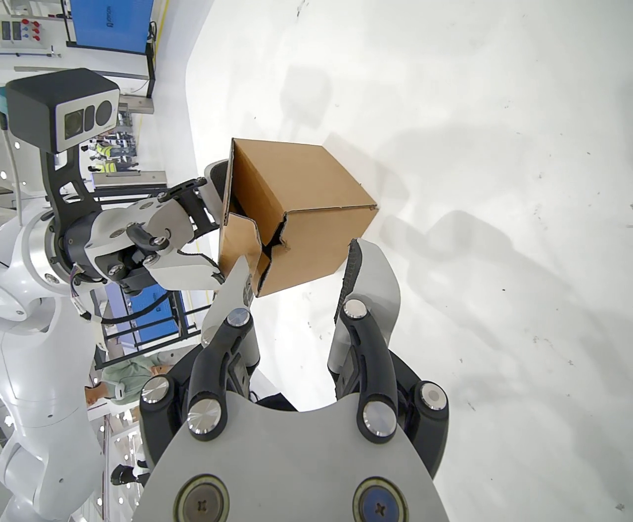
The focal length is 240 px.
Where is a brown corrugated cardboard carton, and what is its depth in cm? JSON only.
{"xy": [295, 209], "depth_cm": 12.7}
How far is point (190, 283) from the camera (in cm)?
14.4
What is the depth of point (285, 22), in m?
0.20
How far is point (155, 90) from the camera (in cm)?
354.3
